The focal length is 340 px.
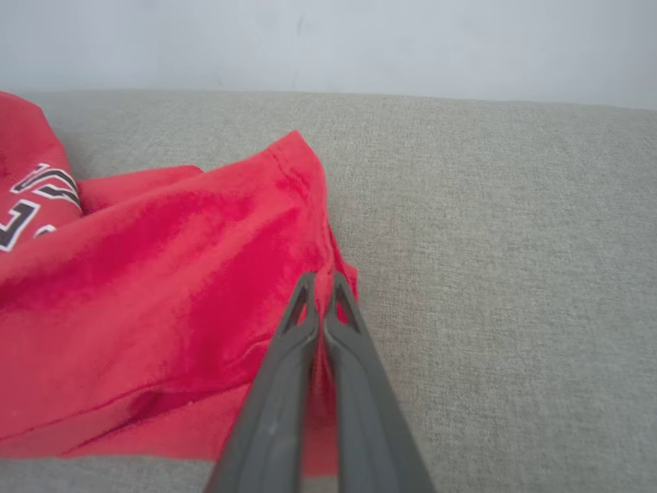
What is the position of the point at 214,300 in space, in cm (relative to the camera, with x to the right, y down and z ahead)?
(-4.6, 2.2, 13.5)

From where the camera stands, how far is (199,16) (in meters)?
0.379

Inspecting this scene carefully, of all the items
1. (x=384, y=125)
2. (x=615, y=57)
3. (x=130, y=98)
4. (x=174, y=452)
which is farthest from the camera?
(x=615, y=57)

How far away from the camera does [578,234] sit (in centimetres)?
16.1

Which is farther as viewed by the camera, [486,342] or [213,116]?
[213,116]

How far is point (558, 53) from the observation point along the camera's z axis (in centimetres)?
33.6

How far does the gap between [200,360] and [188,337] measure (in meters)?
0.010

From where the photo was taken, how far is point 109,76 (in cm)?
45.1

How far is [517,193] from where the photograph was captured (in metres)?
0.181

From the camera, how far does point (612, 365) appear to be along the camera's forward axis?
0.402 feet

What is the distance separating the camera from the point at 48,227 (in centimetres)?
15.6

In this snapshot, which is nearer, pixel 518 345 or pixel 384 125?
pixel 518 345

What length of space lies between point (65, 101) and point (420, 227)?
32.8cm

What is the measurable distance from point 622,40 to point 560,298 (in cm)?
33.3

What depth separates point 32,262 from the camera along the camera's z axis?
13.3 centimetres

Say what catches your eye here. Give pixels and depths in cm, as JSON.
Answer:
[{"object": "garment", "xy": [134, 287], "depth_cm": 14.3}]

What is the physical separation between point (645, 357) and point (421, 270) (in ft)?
0.308

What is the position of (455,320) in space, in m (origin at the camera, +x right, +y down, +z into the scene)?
(0.053, 0.030, 0.137)
